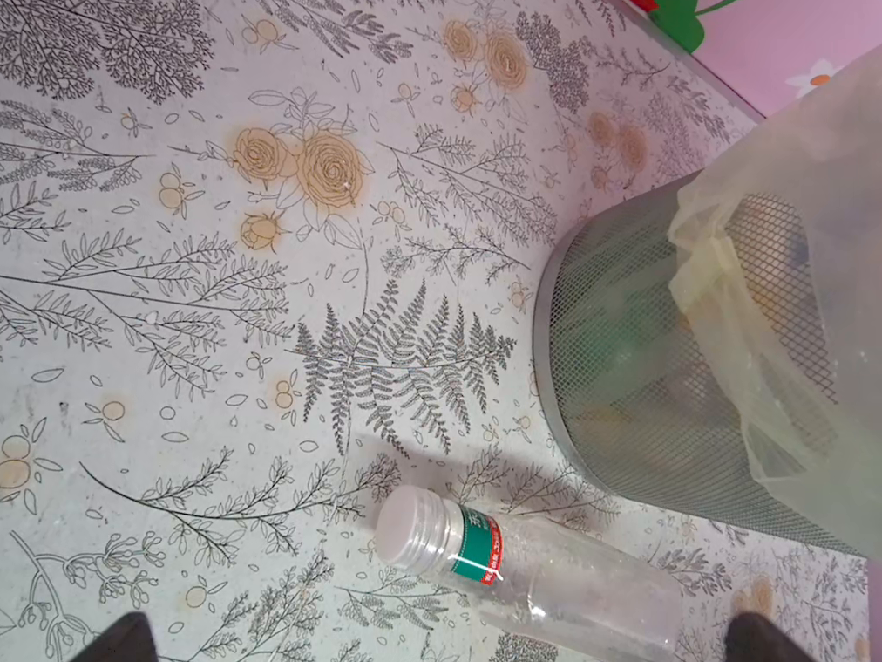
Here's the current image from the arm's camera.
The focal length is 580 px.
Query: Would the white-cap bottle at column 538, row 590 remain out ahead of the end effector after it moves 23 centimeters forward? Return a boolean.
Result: False
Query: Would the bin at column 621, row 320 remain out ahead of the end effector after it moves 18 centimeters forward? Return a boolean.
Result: True
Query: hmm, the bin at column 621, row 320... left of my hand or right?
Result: Right.
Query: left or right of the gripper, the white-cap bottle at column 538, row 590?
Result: Right.
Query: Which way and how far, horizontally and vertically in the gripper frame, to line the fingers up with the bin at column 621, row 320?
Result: Right: 10.1 centimeters / down: 7.6 centimeters.
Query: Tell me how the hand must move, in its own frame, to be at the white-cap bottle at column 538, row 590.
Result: Right: 4.6 centimeters / down: 17.9 centimeters / forward: 15.0 centimeters.
